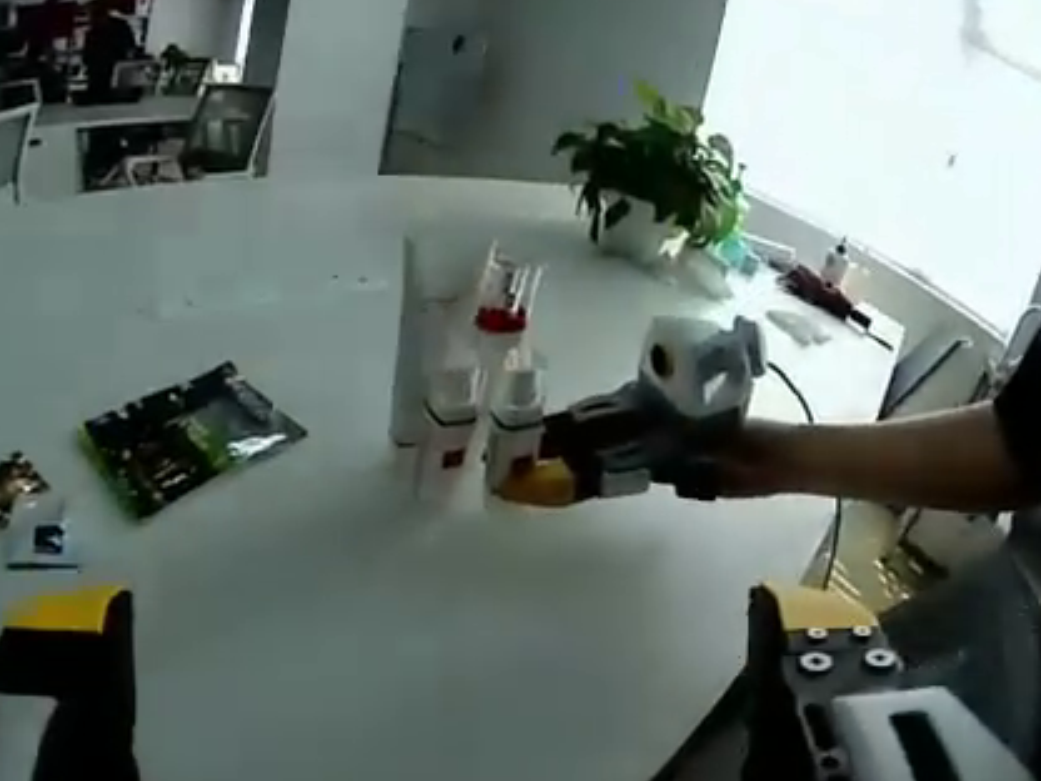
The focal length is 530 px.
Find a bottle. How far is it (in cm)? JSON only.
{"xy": [519, 404], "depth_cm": 31.1}
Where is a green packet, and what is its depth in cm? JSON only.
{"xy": [213, 424], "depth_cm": 38.4}
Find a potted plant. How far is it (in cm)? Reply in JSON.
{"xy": [651, 181], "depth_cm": 91.4}
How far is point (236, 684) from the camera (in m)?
0.219
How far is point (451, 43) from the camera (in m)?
3.113
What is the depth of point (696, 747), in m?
0.220
